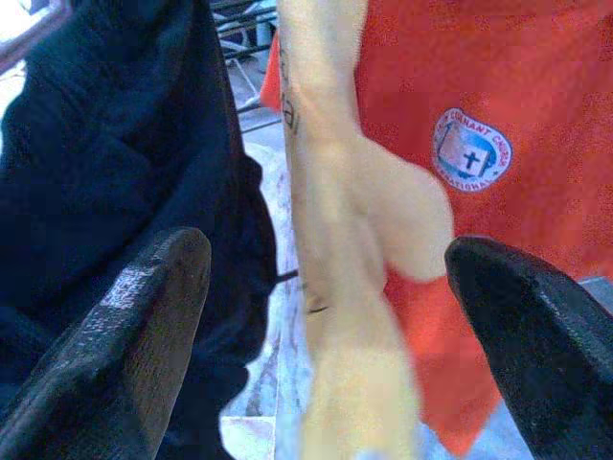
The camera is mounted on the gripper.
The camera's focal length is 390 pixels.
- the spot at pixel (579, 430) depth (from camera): 6.1 cm.
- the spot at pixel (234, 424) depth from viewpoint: 78.4 cm.
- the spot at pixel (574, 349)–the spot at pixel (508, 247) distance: 3.0 cm.
